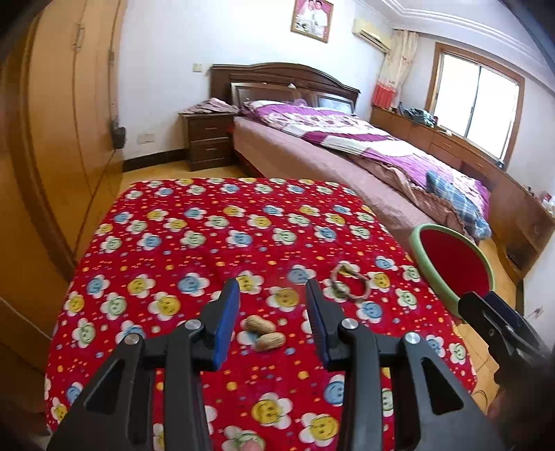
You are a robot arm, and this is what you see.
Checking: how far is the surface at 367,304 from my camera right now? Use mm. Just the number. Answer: 252
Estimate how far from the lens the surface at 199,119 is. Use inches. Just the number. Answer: 60.2
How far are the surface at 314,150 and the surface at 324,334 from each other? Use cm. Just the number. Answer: 118.8
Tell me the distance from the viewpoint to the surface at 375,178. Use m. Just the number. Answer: 0.910
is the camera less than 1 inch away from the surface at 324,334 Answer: nope
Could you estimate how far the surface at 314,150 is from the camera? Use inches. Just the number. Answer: 44.7
